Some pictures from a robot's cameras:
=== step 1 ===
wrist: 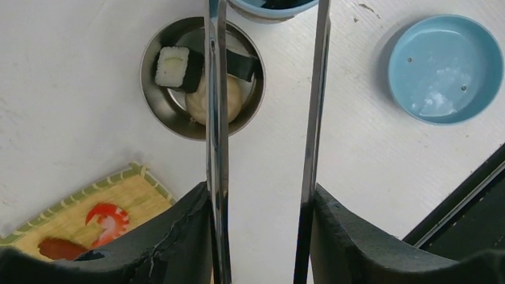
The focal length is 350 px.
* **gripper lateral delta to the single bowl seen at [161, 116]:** left: 105 millimetres
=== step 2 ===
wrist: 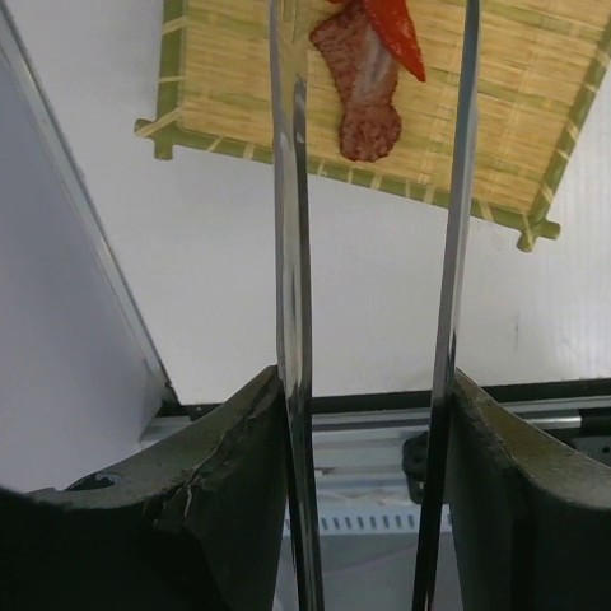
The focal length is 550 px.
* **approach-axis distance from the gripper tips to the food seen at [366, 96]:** 171 millimetres
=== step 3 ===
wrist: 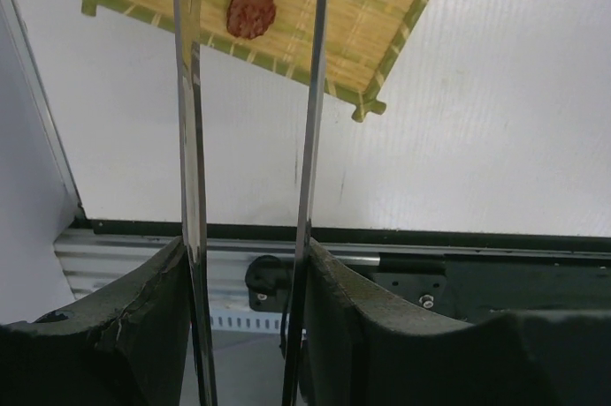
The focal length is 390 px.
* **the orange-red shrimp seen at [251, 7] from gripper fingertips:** 171 millimetres
